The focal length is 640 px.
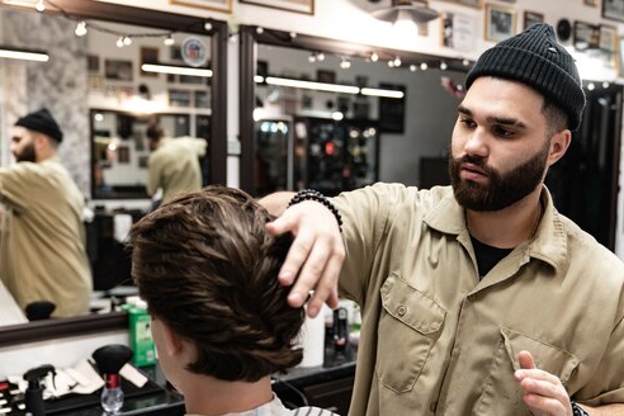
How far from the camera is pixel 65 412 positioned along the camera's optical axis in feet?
6.61

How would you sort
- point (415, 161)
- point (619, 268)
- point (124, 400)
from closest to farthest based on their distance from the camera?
point (619, 268), point (124, 400), point (415, 161)

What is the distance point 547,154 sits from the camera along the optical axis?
1.30 m

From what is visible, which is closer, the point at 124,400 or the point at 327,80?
the point at 124,400

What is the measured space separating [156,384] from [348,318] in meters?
1.04

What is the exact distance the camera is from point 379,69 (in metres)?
3.34

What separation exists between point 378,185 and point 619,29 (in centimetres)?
363

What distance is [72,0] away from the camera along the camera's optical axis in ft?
7.67

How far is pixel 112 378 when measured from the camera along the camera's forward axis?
6.86ft

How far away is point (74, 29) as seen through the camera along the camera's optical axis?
2515 millimetres

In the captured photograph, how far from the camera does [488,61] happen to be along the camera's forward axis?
4.23 feet

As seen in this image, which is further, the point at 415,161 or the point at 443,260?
the point at 415,161

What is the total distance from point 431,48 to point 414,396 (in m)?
2.47

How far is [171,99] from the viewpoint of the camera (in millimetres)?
2871

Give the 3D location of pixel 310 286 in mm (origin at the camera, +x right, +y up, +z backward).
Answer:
(-2, -104, -848)

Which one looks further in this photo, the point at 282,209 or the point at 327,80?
the point at 327,80

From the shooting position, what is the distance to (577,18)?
409cm

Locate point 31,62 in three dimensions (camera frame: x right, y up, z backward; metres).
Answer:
(-1.24, 0.64, -2.89)

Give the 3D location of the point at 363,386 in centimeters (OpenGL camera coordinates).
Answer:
(11, -40, -142)

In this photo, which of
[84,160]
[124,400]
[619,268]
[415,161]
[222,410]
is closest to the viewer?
[222,410]

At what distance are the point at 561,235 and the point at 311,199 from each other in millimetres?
547

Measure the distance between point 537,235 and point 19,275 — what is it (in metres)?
2.11

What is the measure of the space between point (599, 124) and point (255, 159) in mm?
2672
